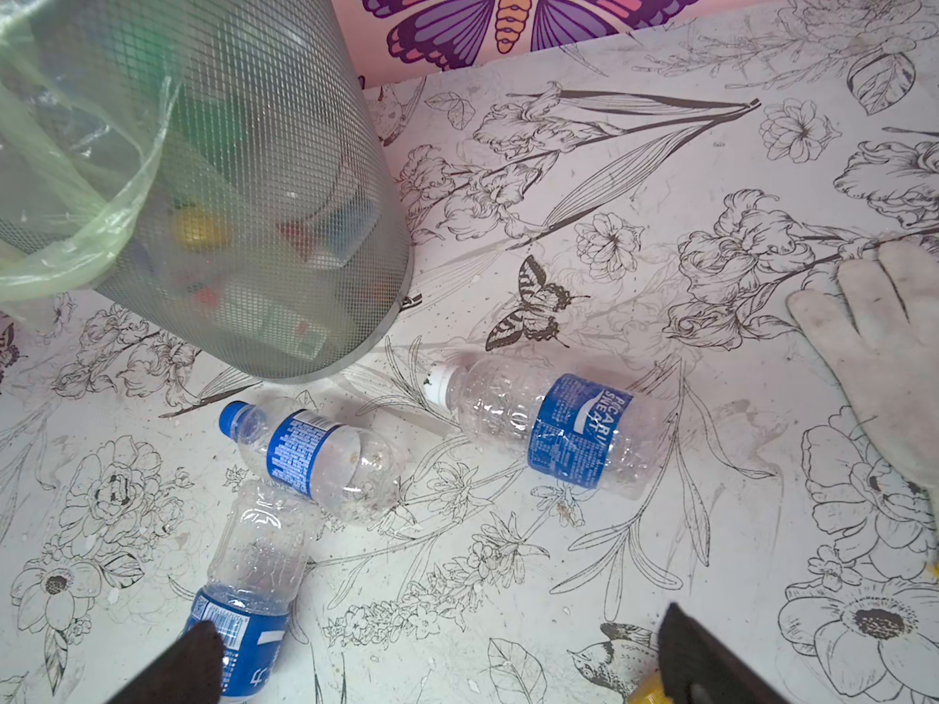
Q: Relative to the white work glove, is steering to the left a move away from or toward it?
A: away from
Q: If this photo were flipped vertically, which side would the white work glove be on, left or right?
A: right
